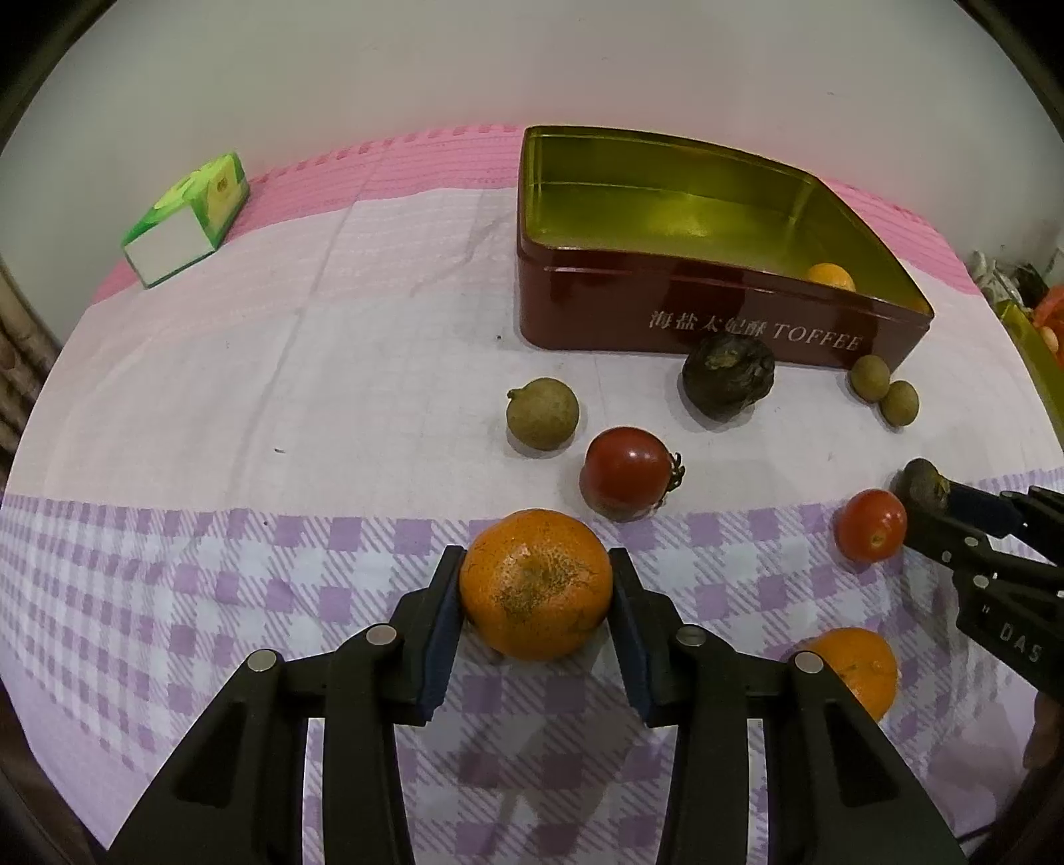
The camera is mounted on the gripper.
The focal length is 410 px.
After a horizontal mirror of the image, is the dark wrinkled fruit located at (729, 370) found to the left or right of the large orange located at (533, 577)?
Left
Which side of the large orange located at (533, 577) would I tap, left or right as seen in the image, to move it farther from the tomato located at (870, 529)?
Right
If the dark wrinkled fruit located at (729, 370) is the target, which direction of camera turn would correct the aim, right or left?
Right
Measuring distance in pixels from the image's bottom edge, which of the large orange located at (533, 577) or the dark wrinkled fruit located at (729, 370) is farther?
The dark wrinkled fruit
